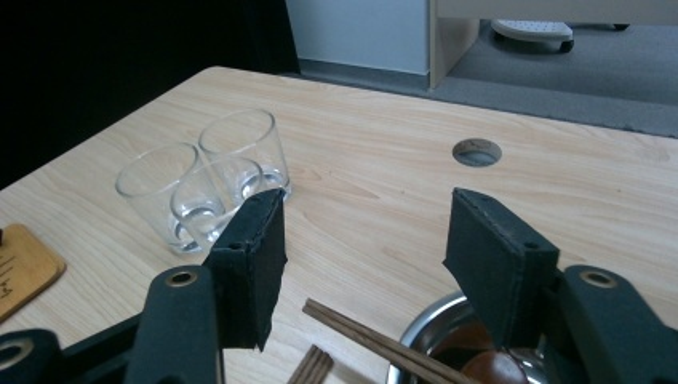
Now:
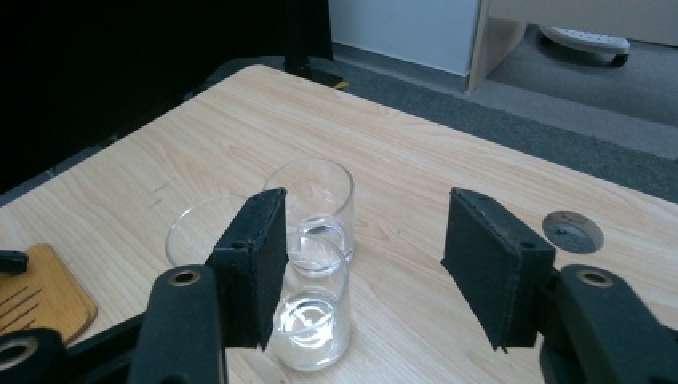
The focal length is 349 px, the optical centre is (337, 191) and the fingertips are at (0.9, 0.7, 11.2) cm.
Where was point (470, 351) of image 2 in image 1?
[385, 247]
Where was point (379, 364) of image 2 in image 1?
[308, 267]
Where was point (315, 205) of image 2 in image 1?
[253, 161]
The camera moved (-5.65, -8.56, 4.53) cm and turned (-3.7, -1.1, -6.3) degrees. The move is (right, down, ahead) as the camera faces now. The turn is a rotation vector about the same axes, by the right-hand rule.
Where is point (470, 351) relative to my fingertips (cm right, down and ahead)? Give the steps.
Same point in image 1: (385, 247)
Lens distortion: small
Without the rotation = (385, 247) rotated by (3.7, 1.1, 6.3) degrees = (386, 229)
Shift in y = 229 - 351 = -122 px
Pixels from centre = 229 - 191 = 38 px
Depth = (focal length · move down - pixels from centre · move ahead) / shift = (349 · (-8.56) - 38 · 4.53) / (-122) = (-2987.44 - 172.14) / (-122) = -3159.58 / (-122) = 25.9 cm
Right of the camera ≈ 10.0 cm
Down from the camera ≈ 12.0 cm
Offset = (right, down, depth) - fingertips = (10.0, 12.0, 25.9) - (0.9, 0.7, 11.2) = (9.1, 11.3, 14.7) cm
Would the fingertips close on that exact spot? no
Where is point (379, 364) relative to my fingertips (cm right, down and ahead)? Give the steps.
Same point in image 1: (308, 267)
Lens distortion: small
Without the rotation = (308, 267) rotated by (3.7, 1.1, 6.3) degrees = (308, 240)
Shift in y = 240 - 364 = -124 px
Pixels from centre = 240 - 191 = 49 px
Depth = (focal length · move down - pixels from centre · move ahead) / shift = (349 · (-8.56) - 49 · 4.53) / (-124) = (-2987.44 - 221.97) / (-124) = -3209.41 / (-124) = 25.9 cm
Right of the camera = (x - centre x) · depth / focal length = (379 - 337) · 25.9 / 349 = 3.1 cm
Down from the camera = (y - centre y) · depth / focal length = (364 - 191) · 25.9 / 349 = 12.8 cm
Offset = (right, down, depth) - fingertips = (3.1, 12.8, 25.9) - (0.9, 0.7, 11.2) = (2.2, 12.1, 14.7) cm
Would the fingertips close on that exact spot? no
